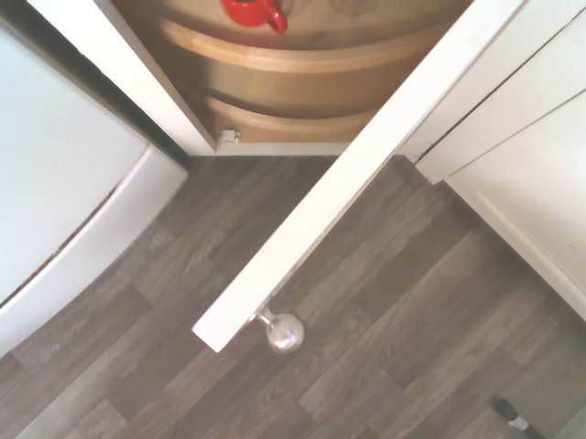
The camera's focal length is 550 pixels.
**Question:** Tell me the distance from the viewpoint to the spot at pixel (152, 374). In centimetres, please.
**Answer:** 109.1 cm

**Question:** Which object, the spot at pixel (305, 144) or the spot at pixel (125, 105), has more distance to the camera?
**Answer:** The spot at pixel (305, 144)

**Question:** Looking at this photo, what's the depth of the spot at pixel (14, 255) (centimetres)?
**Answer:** 70.1 cm

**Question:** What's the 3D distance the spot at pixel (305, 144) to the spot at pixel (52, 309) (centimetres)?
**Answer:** 51.9 cm

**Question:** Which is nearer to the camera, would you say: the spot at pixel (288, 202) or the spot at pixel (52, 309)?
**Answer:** The spot at pixel (52, 309)

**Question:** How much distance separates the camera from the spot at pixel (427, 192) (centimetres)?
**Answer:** 109.7 cm

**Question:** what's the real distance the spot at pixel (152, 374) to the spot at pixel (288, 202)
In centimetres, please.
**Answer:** 43.0 cm

